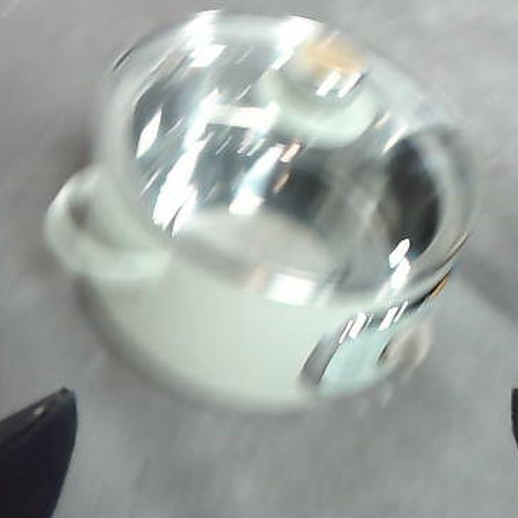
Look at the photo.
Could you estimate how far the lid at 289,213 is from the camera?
52.4 cm.
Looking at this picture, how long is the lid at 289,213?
23.2 cm.
